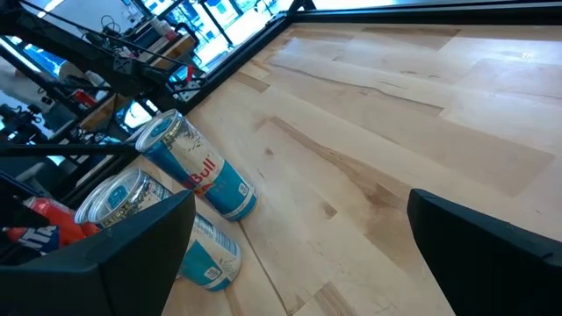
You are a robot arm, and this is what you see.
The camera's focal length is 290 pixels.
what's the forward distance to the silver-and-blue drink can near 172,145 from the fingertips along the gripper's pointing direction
14.8 centimeters
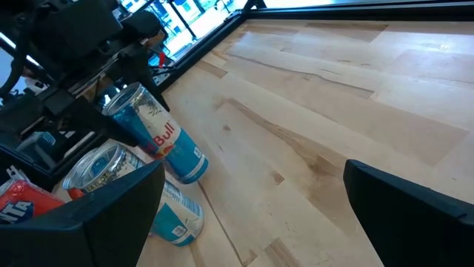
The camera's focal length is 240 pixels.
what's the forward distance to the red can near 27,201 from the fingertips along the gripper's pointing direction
21.6 centimeters
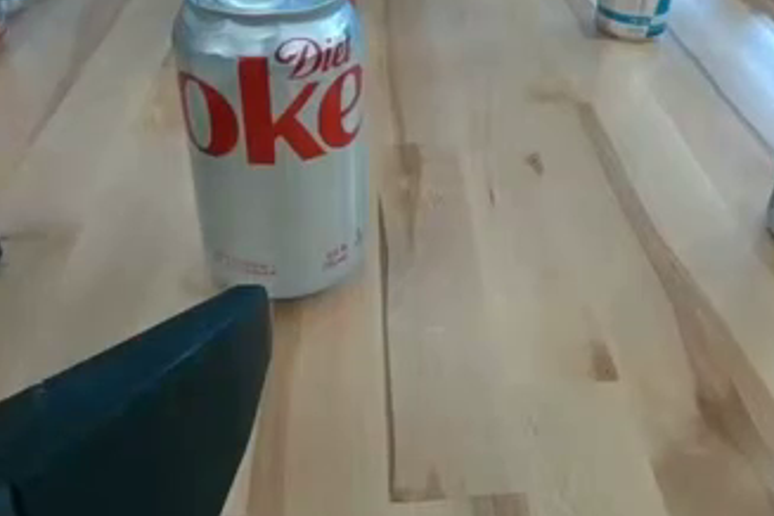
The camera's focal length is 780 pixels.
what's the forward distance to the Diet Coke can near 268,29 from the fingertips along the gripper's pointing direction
16.0 centimeters
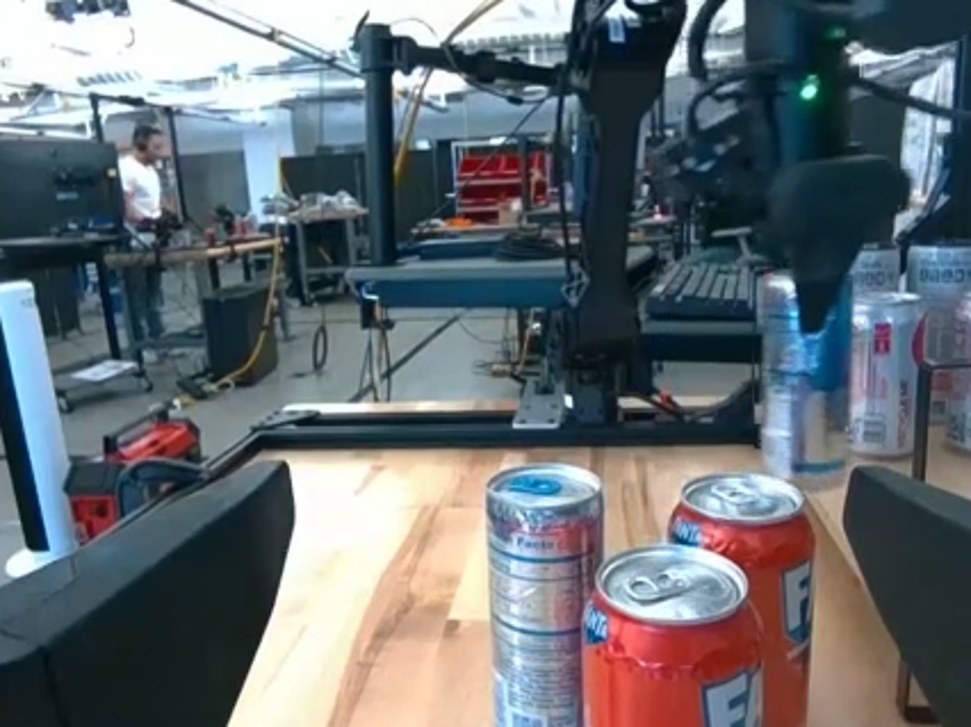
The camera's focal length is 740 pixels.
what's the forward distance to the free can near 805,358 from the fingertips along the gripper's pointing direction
33.0 centimeters
